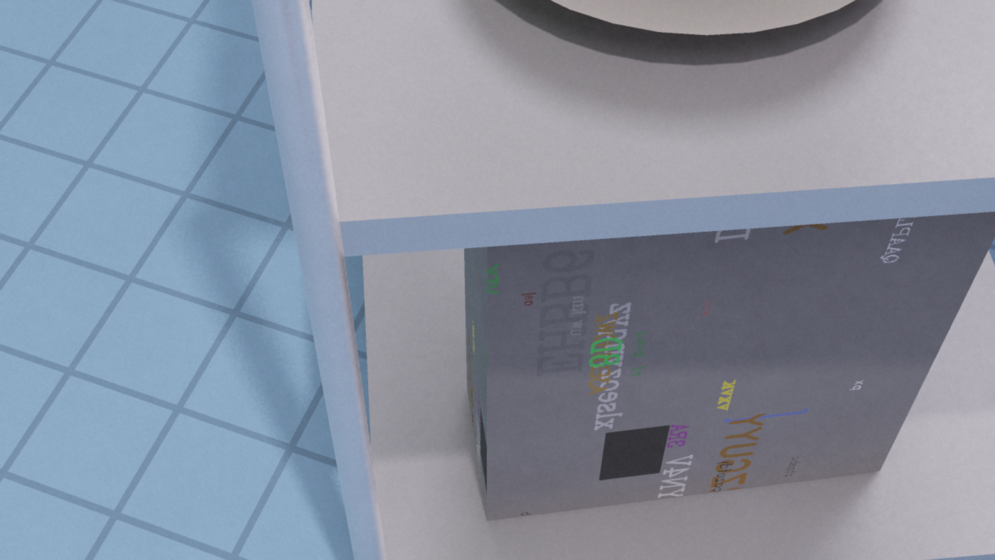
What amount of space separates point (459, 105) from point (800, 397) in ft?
0.710

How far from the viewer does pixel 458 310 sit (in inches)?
24.94

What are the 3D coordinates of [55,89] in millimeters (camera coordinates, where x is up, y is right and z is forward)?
(102, -235, 734)

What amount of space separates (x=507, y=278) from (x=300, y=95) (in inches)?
5.67

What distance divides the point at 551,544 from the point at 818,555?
10.9 centimetres

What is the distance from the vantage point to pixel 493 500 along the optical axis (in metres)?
0.557

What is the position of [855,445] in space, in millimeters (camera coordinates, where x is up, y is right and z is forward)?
(-68, 146, 563)

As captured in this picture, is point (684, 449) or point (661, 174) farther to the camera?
point (684, 449)

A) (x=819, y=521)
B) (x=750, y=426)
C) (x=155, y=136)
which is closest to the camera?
(x=750, y=426)

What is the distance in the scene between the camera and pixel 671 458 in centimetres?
54.9

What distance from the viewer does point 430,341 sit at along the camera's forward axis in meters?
0.624

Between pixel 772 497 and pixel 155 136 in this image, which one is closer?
pixel 772 497

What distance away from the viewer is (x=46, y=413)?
2.025ft

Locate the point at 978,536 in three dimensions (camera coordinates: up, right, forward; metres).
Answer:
(-0.106, 0.199, 0.569)

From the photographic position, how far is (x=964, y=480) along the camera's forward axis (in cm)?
58.4

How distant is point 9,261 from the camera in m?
0.667

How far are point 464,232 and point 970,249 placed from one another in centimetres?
19.3

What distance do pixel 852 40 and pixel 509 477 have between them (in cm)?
23.3

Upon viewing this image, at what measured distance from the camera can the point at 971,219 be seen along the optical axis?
443mm

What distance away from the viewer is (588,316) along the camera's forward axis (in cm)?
45.8

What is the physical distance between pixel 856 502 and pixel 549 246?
9.04 inches

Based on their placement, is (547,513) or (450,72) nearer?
(450,72)

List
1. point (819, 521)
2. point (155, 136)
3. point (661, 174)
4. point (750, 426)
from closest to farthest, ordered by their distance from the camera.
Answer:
point (661, 174) → point (750, 426) → point (819, 521) → point (155, 136)
